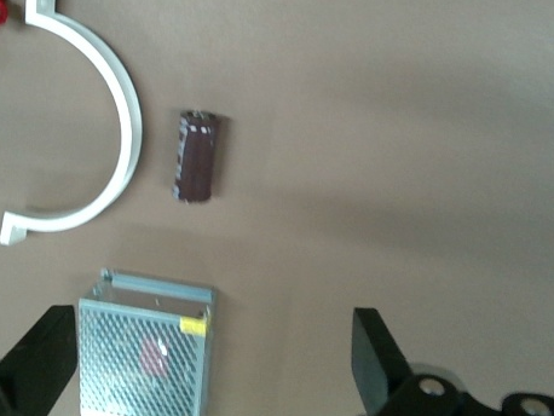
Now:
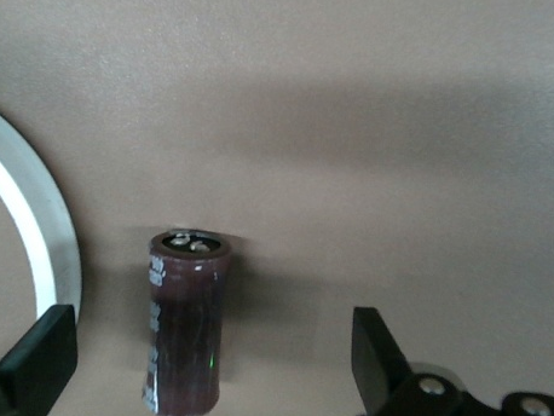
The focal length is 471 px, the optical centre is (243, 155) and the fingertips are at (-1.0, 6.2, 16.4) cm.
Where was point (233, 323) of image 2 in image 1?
[221, 163]
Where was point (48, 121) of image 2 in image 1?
[130, 47]
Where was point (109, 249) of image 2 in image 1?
[156, 118]
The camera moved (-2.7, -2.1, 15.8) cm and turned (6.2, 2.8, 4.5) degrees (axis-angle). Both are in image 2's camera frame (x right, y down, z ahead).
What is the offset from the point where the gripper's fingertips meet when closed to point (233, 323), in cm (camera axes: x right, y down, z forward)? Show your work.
In image 1: (221, 163)
Lens distortion: small
Corrected for the turn = (221, 163) rotated by (-6.2, -2.8, -4.5) degrees = (200, 217)
Parallax in y = 217 - 323 = -106 px
Pixels from centre = 217 - 155 = 62 px
Depth = (focal length × move down - pixels from centre × move ahead) / parallax = (471 × (-2.1) - 62 × 15.8) / (-106) = (-989.1 - 979.6) / (-106) = -1968.7 / (-106) = 18.6 cm
Right of the camera = (x - centre x) × depth / focal length = (233 - 243) × 18.6 / 471 = -0.4 cm
Down from the camera = (y - centre y) × depth / focal length = (323 - 155) × 18.6 / 471 = 6.6 cm
From the fingertips = (right, down, depth) - fingertips = (-0.4, 6.6, 18.6) - (-1.0, 6.2, 16.4) = (0.6, 0.4, 2.2) cm
Would the fingertips close on that exact spot? no
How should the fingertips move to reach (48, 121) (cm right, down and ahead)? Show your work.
In image 1: (130, 47)
Lens distortion: small
Corrected for the turn = (130, 47) rotated by (-6.2, -2.8, -4.5) degrees = (101, 108)
Parallax in x = 101 - 48 = 53 px
Pixels from centre = 101 - 243 = -142 px
Depth = (focal length × move right - pixels from centre × move ahead) / parallax = (471 × (-2.7) - (-142) × 15.8) / 53 = (-1271.7 - (-2243.6)) / 53 = 971.9 / 53 = 18.3 cm
Right of the camera = (x - centre x) × depth / focal length = (48 - 243) × 18.3 / 471 = -7.6 cm
Down from the camera = (y - centre y) × depth / focal length = (121 - 155) × 18.3 / 471 = -1.3 cm
From the fingertips = (right, down, depth) - fingertips = (-7.6, -1.3, 18.3) - (-1.0, 6.2, 16.4) = (-6.6, -7.5, 1.9) cm
Would the fingertips close on that exact spot? no
